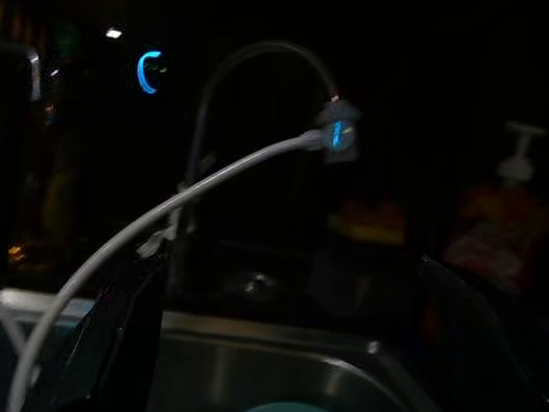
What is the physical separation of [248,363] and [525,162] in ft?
1.247

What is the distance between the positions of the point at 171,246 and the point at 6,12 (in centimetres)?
33.9

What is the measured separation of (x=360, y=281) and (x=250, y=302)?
0.457 ft

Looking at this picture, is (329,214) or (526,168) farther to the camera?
(329,214)

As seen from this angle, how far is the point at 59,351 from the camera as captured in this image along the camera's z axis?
2.85 inches

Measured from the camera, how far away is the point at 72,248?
0.496m

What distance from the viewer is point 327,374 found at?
1.600 feet

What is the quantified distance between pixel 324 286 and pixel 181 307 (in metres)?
0.181

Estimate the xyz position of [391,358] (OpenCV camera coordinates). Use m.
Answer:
(0.134, 0.176, 0.499)

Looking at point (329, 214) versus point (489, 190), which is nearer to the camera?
point (489, 190)

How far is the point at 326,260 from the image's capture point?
1.805ft

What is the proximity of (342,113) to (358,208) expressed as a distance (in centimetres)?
16.3

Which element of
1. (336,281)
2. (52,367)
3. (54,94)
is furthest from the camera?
(336,281)

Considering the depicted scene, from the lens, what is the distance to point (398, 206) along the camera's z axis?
1.985 ft

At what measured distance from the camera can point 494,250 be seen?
474 mm

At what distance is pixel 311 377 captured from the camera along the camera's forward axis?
1.600ft

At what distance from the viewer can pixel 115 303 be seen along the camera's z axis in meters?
0.083

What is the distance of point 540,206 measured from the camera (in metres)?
0.473

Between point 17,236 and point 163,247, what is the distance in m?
0.153

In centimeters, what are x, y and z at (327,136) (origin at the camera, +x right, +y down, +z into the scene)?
(4.9, -6.6, 40.6)

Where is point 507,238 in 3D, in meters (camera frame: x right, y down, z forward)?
(0.251, 0.035, 0.470)

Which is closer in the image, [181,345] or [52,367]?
[52,367]

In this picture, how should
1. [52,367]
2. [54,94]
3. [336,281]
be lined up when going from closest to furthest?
[52,367] < [54,94] < [336,281]
